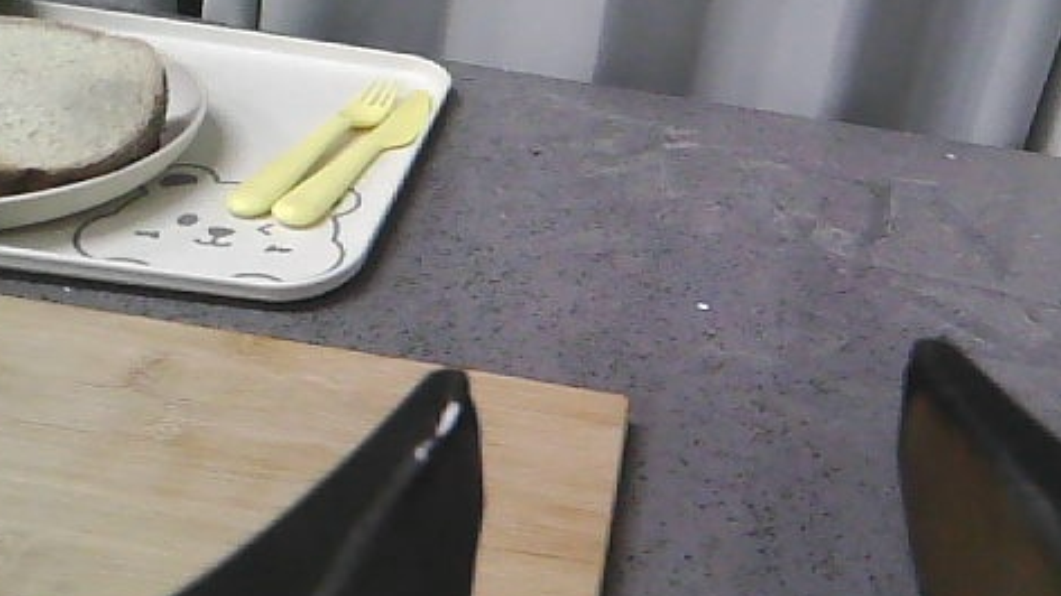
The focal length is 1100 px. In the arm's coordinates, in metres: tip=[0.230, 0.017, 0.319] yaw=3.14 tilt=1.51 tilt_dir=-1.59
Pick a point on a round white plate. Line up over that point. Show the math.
Round white plate: pixel (63, 200)
Where the gripper would land: below the picture
Error right in the picture ≈ -0.248 m
Error up in the picture ≈ 0.329 m
Picture right, in the arm's axes = (cos(yaw), sin(yaw)) = (cos(3.14), sin(3.14)) = (-1.000, 0.002)
Picture up, in the arm's axes = (-sin(yaw), cos(yaw)) = (-0.002, -1.000)
Move = error right * picture right + error up * picture up = -0.248 * (-1.000, 0.002) + 0.329 * (-0.002, -1.000) = (0.247, -0.329) m
New position = tip + move = (0.230, 0.017) + (0.247, -0.329) = (0.477, -0.312) m
Length of the move = sqrt(0.247^2 + (-0.329)^2) = 0.411 m
Already lined up (within 0.02 m)? 0.411 >= 0.02, so no
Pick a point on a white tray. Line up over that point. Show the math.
White tray: pixel (169, 234)
Where the gripper would land: below the picture
Error right in the picture ≈ -0.210 m
Error up in the picture ≈ 0.341 m
Picture right, in the arm's axes = (cos(yaw), sin(yaw)) = (cos(3.14), sin(3.14)) = (-1.000, 0.002)
Picture up, in the arm's axes = (-sin(yaw), cos(yaw)) = (-0.002, -1.000)
Move = error right * picture right + error up * picture up = -0.210 * (-1.000, 0.002) + 0.341 * (-0.002, -1.000) = (0.209, -0.341) m
New position = tip + move = (0.230, 0.017) + (0.209, -0.341) = (0.439, -0.324) m
Length of the move = sqrt(0.209^2 + (-0.341)^2) = 0.400 m
Already lined up (within 0.02 m)? 0.400 >= 0.02, so no
